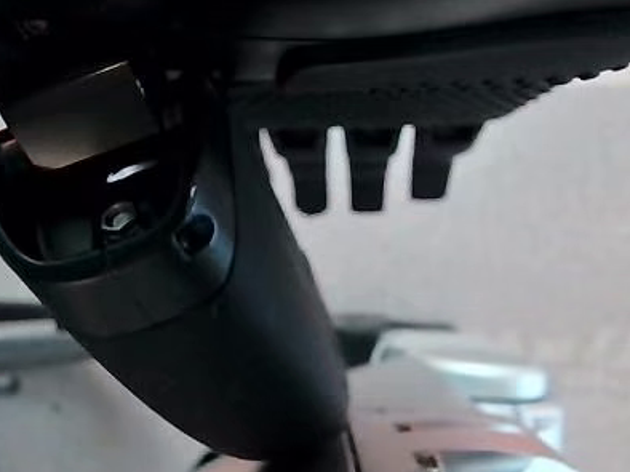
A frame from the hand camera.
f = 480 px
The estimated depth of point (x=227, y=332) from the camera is 7.5 cm.
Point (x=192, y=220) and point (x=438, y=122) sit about 3.9 cm from each other.
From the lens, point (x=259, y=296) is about 7.6 cm away.
